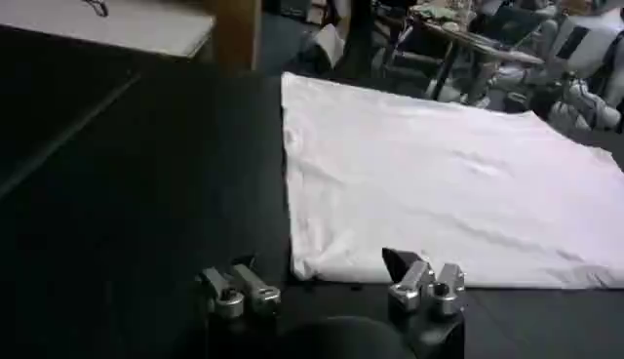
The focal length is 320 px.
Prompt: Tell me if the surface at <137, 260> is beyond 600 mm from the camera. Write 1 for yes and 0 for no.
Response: 0

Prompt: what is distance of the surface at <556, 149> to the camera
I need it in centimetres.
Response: Approximately 52.5 cm.

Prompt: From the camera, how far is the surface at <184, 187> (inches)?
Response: Depth: 11.9 in.

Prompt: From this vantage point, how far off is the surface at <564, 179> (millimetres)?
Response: The depth is 450 mm.

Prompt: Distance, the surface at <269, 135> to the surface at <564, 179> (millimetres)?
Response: Straight line: 415 mm.

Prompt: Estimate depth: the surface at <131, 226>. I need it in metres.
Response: The camera is 0.256 m from the surface at <131, 226>.

